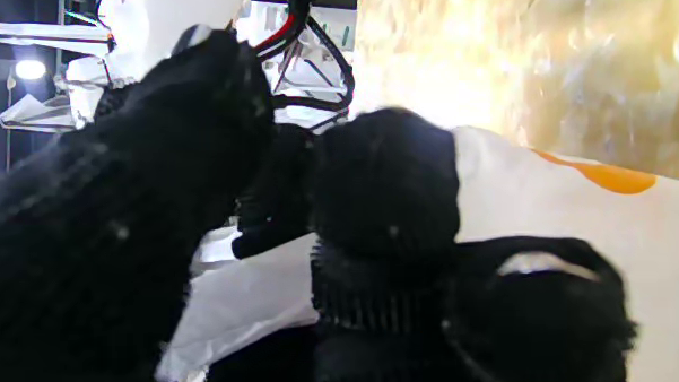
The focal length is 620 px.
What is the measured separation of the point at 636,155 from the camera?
361 mm

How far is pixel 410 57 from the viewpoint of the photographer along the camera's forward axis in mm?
680

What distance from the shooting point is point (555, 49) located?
1.432ft

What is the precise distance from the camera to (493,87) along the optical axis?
0.513 m

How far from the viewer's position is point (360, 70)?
850 mm

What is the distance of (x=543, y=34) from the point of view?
0.449 metres

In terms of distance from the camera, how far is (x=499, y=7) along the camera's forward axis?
1.666ft
